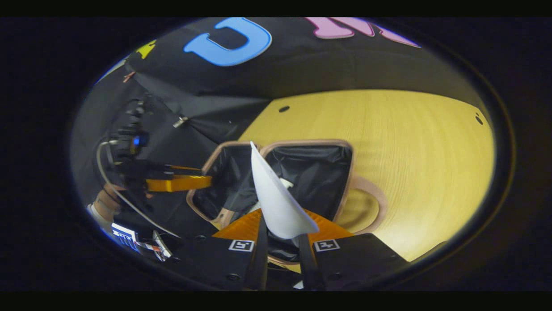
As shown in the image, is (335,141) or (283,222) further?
(335,141)

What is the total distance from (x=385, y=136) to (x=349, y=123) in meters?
0.124

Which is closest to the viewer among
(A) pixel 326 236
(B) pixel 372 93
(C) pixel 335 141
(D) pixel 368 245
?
(D) pixel 368 245

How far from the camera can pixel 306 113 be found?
1.535 feet

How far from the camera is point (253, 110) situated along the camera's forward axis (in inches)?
29.04

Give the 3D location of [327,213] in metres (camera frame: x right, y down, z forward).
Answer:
(0.092, 0.115, 0.205)

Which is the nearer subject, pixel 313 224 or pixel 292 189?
pixel 313 224

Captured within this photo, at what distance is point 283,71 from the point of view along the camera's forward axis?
16.97 inches

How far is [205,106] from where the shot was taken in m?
0.667

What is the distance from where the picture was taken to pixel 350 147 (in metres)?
0.232

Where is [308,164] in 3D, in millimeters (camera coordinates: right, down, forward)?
(72, 22, 296)

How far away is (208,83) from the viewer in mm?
526

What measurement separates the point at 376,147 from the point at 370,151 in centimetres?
2.0

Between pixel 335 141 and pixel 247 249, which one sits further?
pixel 335 141

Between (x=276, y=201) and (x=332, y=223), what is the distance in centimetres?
5.8

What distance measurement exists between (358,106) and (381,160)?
248mm

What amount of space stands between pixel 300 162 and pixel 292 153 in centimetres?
3.2

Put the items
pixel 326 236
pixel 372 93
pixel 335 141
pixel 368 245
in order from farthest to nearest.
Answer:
1. pixel 372 93
2. pixel 335 141
3. pixel 326 236
4. pixel 368 245

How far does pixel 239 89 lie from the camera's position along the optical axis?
0.590 m

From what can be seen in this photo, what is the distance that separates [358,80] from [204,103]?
783mm

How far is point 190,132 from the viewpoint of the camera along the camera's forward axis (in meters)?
0.691

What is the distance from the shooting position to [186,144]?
0.666 m

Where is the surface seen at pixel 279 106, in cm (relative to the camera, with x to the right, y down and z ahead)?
(1.6, -26.2, 60.2)
